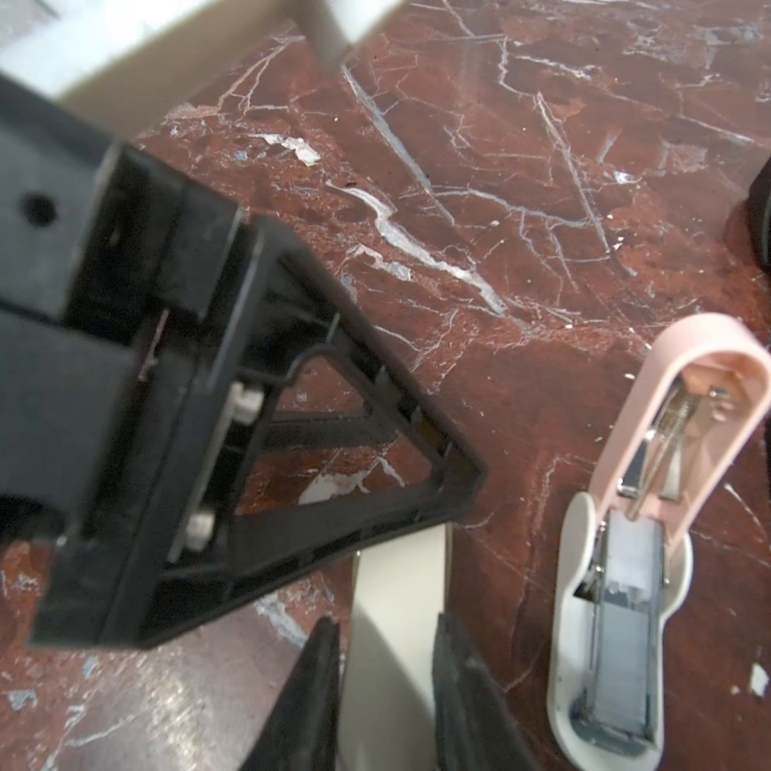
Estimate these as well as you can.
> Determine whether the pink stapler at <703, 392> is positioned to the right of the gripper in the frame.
Yep.
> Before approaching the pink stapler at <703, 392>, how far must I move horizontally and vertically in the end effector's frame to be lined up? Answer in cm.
right: 7.6, then up: 4.2
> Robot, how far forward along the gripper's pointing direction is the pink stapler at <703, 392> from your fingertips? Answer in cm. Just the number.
2.7
